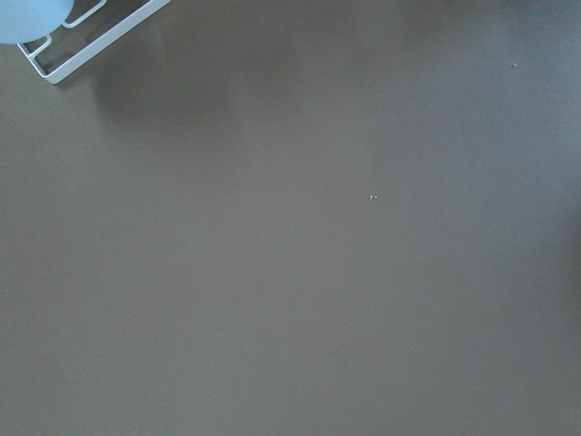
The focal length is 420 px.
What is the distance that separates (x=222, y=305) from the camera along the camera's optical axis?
35.5 cm

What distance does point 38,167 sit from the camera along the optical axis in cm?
36.5

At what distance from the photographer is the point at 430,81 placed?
37.2cm

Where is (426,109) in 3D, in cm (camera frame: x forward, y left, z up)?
(37.0, -11.9, 9.7)

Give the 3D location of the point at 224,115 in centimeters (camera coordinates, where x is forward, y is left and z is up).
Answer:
(36.9, 5.8, 9.2)

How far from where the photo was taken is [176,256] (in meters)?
0.359

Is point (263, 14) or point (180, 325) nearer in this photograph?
point (180, 325)

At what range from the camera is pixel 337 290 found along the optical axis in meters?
0.357

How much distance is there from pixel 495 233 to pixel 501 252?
0.016m

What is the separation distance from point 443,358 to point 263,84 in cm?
28.0

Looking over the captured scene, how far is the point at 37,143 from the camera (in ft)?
1.204

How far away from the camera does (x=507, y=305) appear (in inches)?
14.01

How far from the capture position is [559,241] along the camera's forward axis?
361mm

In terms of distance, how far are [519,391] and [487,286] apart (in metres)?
0.090

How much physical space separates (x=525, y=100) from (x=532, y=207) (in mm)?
95

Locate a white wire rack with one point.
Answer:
(100,48)
